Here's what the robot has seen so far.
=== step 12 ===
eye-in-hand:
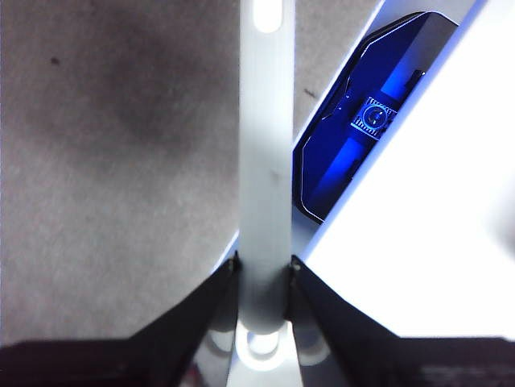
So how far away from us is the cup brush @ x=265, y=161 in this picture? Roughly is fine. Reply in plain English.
Looks like 11 centimetres.

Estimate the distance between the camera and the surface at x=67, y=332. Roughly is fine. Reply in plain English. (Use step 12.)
Somewhere near 26 centimetres.

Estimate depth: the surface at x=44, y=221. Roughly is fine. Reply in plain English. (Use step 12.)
The surface at x=44, y=221 sits about 24 centimetres away.

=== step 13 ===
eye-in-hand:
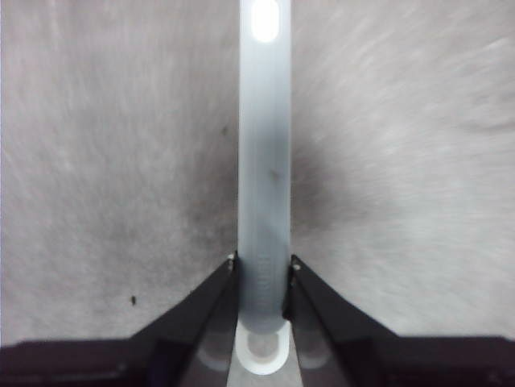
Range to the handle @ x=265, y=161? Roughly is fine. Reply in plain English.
Depth: 11 centimetres.

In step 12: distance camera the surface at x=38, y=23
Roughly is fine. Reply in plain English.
The surface at x=38, y=23 sits about 22 centimetres away.

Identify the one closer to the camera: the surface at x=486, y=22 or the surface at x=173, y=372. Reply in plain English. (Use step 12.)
It's the surface at x=173, y=372.

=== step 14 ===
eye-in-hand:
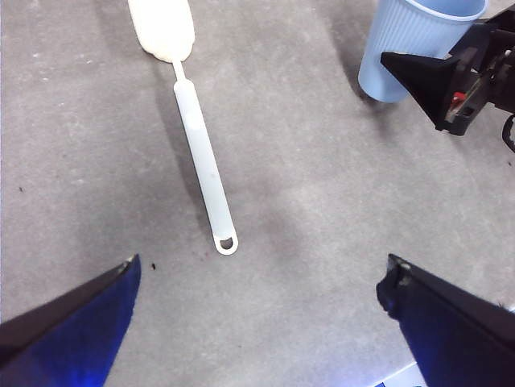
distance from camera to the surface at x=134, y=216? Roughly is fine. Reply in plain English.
Its depth is about 31 centimetres.

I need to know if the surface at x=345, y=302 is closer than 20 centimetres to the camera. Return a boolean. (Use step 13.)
true

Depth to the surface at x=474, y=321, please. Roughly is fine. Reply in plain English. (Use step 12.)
I'd say 25 centimetres.

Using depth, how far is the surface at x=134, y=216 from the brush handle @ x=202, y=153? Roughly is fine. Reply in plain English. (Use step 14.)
Looks like 8 centimetres.

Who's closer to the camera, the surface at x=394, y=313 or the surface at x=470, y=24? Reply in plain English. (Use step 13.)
It's the surface at x=394, y=313.

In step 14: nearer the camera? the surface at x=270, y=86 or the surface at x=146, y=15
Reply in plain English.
The surface at x=146, y=15, I think.

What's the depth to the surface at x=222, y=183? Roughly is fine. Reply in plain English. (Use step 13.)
The surface at x=222, y=183 sits about 24 centimetres away.

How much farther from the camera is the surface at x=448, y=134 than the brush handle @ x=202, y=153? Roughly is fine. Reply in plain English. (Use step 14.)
9 centimetres farther.

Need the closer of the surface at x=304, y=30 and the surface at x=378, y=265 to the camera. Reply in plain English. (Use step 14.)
The closer one is the surface at x=378, y=265.

